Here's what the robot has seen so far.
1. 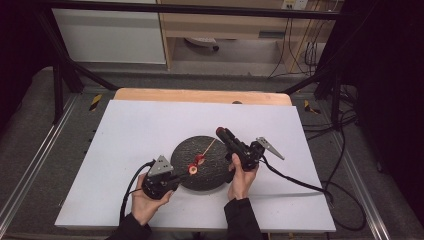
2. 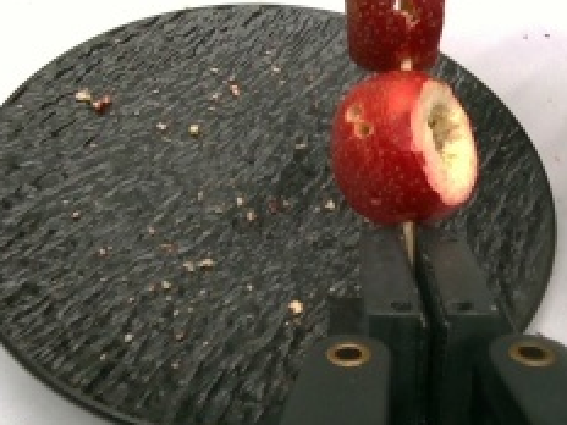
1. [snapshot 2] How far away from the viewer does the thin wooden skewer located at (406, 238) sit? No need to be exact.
approx. 0.09 meters
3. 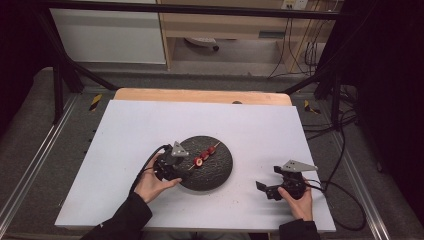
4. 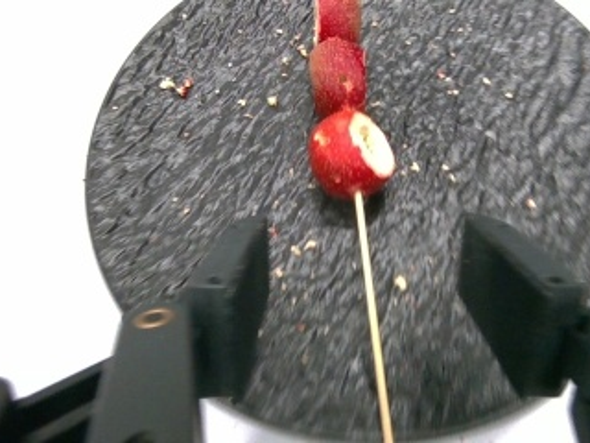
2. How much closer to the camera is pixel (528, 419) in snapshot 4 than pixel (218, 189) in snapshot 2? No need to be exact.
0.08 meters
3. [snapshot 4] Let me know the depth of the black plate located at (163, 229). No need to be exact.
approx. 0.15 meters
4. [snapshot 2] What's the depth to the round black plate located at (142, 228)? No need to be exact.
approx. 0.19 meters
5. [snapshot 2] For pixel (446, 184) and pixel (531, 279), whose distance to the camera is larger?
pixel (531, 279)
